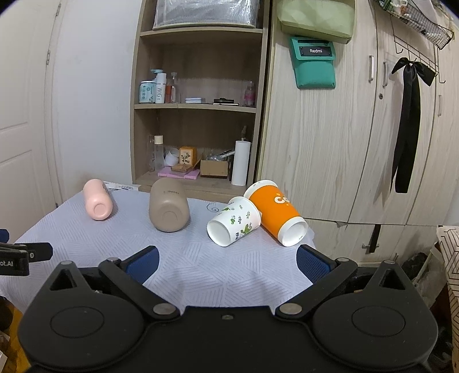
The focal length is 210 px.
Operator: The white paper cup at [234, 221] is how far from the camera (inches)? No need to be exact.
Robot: 14 inches
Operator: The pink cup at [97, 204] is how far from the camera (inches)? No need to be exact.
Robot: 15 inches
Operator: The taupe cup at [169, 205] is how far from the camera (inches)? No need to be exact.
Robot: 14 inches
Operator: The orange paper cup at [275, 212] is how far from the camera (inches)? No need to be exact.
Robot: 15 inches
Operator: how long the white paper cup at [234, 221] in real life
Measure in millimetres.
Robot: 100 millimetres
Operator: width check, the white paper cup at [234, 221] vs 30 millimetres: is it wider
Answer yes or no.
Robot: Yes
